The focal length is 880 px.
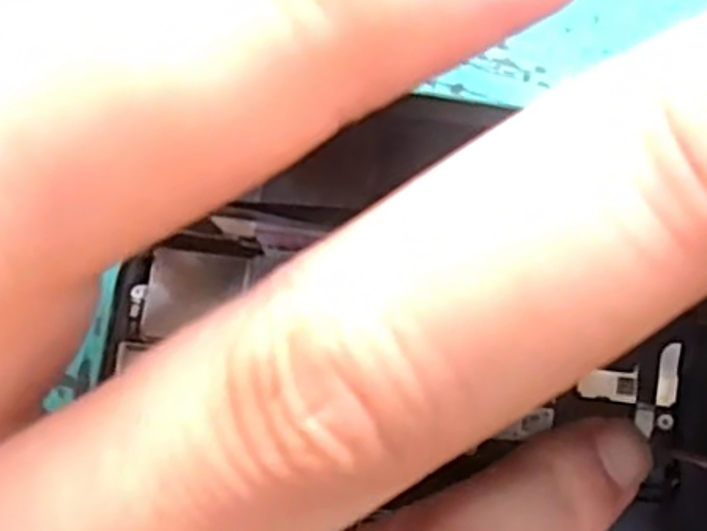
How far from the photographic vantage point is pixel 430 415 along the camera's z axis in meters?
0.06

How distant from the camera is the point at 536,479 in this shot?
11.2 centimetres

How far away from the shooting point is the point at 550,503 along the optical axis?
111mm

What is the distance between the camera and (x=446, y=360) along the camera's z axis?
5.8 centimetres

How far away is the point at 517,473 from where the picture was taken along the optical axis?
0.368ft

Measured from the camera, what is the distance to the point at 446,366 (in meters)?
0.06

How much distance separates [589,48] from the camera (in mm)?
149
